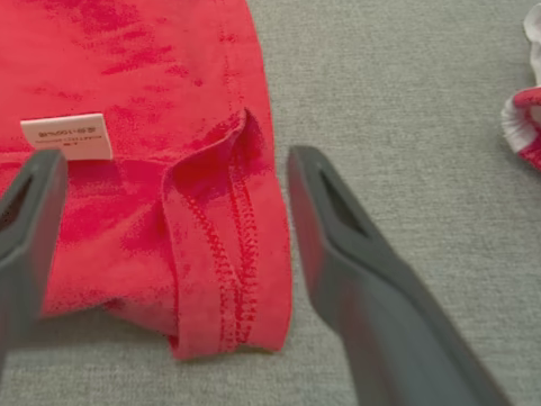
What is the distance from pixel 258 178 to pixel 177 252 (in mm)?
51

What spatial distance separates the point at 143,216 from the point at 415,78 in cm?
14.7

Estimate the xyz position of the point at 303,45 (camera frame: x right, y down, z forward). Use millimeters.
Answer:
(16, -76, 270)

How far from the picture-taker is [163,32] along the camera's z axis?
9.82 inches

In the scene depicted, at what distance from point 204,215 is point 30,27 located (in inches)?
6.56

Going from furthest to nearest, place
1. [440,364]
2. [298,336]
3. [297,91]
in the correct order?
[297,91]
[298,336]
[440,364]

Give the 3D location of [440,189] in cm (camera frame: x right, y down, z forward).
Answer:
(6.0, -0.6, 21.9)

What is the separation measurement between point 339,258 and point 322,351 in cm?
10.2

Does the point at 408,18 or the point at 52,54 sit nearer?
the point at 52,54

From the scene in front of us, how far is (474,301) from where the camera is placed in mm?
195

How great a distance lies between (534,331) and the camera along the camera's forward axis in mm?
191

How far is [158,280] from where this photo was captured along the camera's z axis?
0.159m

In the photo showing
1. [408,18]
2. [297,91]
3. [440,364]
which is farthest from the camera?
[408,18]

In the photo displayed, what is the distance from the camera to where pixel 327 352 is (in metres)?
0.182

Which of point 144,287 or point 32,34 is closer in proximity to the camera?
point 144,287

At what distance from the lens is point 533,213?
0.216 meters

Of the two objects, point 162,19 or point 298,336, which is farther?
point 162,19

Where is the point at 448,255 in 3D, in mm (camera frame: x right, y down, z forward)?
(57, 16, 203)

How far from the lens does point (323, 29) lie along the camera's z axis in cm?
28.0

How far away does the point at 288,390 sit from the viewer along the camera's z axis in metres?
0.175

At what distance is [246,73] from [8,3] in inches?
5.79

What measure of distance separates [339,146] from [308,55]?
6.0 centimetres

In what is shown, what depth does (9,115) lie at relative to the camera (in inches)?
8.55
